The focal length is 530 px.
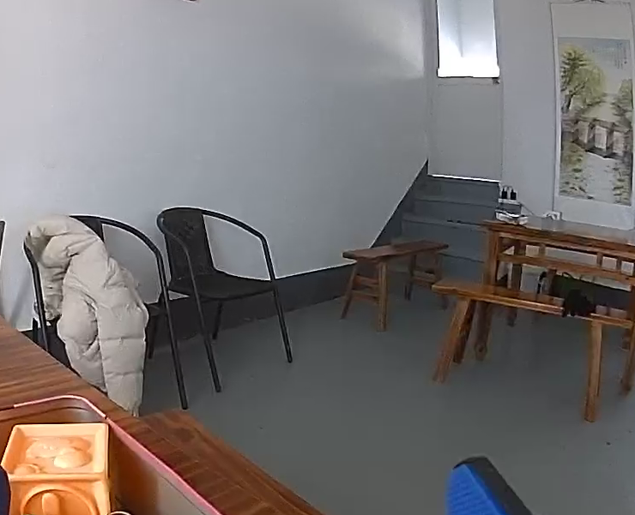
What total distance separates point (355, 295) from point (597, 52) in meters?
2.776

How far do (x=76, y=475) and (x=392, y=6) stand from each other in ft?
14.399

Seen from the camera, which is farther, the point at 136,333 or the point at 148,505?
the point at 136,333

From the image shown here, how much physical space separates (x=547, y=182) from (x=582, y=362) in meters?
1.767

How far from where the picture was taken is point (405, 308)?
11.923ft

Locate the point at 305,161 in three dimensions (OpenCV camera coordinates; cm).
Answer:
(-6.9, -60.7, 331.7)

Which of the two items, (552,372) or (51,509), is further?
(552,372)

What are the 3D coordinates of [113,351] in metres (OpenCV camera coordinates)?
(-0.696, 0.321, 1.698)

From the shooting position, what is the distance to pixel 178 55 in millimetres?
2446

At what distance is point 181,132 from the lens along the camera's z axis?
2.531 m

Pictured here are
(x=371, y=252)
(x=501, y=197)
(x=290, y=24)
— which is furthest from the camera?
(x=501, y=197)

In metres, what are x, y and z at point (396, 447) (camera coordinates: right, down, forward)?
(0.295, 0.664, 1.782)

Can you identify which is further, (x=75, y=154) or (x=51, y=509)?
(x=75, y=154)

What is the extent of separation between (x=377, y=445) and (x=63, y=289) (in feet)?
4.144

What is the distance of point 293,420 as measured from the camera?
1943 mm

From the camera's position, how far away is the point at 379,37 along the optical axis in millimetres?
3834

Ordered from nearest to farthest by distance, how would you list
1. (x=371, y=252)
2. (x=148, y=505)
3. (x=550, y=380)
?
(x=148, y=505)
(x=550, y=380)
(x=371, y=252)

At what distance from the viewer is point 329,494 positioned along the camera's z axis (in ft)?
4.849

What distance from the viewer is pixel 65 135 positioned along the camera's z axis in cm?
203.6

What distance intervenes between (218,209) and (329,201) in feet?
3.292

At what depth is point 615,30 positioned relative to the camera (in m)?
3.431

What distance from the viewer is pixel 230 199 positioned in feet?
9.341

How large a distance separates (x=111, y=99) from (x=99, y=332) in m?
1.119
